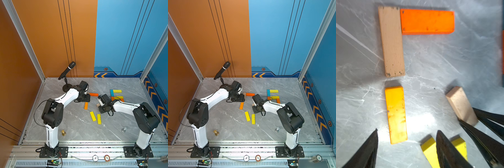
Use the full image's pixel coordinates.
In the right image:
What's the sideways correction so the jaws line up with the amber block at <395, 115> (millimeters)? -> Left: 19 millimeters.
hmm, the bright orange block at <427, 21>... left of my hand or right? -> Right.
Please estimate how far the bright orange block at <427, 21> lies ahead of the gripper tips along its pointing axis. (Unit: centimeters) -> ~10.3 centimeters.
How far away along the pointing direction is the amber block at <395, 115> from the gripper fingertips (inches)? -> ~1.9 inches.
